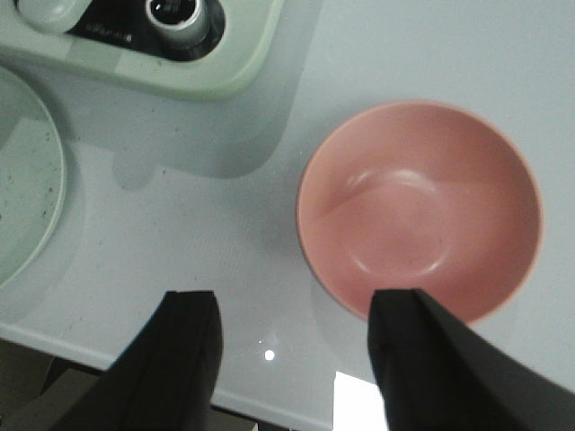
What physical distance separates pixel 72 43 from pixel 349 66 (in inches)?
7.26

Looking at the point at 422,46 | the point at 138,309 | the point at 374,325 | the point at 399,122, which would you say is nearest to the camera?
the point at 374,325

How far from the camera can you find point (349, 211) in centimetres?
29.7

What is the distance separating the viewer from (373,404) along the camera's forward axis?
0.289m

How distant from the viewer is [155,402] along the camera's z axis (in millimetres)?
76

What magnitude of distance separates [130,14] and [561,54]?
0.296 metres

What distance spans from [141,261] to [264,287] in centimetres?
8.8

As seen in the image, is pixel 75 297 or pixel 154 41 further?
pixel 75 297

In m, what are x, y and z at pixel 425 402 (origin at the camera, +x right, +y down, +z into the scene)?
(0.025, 0.035, 0.080)

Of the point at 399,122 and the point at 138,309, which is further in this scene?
the point at 138,309

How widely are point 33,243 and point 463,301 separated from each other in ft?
0.923

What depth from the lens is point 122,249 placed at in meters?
0.312

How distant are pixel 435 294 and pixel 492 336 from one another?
6.1cm

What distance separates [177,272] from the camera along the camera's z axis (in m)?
0.308

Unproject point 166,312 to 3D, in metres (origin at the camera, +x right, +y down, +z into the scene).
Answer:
(-0.027, 0.024, 0.101)

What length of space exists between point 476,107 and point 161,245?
0.243 meters

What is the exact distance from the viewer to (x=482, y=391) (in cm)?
7.3

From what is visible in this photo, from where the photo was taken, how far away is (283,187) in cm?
31.5

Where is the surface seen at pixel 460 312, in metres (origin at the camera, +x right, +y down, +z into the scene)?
(0.096, 0.059, 0.244)

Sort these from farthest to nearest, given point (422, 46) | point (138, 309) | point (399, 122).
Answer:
point (422, 46) → point (138, 309) → point (399, 122)

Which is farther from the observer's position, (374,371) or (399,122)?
(399,122)

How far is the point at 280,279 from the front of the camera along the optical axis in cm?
30.5

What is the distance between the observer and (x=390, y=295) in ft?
0.357
